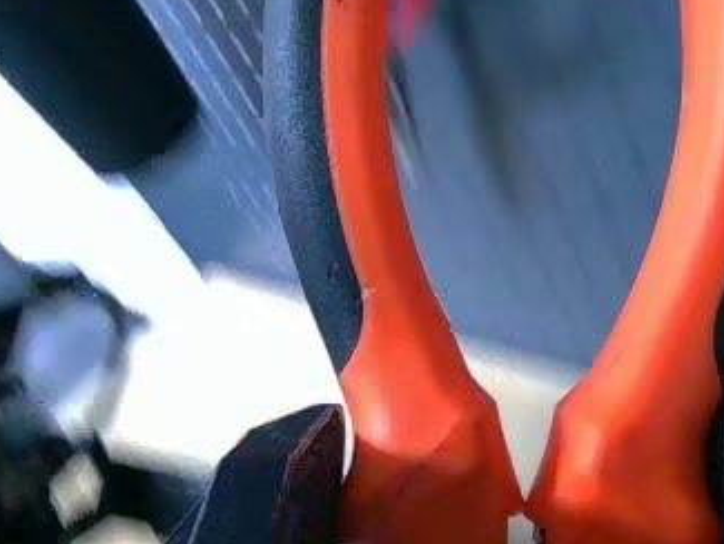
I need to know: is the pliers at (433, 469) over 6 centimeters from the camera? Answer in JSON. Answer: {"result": true}
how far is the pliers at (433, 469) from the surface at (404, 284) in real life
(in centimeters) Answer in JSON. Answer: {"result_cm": 1.9}
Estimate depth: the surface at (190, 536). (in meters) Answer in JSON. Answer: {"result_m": 0.071}
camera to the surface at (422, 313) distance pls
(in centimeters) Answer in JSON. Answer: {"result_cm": 8.9}
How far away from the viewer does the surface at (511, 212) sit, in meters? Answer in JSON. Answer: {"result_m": 0.371}
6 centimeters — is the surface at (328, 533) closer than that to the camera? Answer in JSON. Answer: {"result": false}
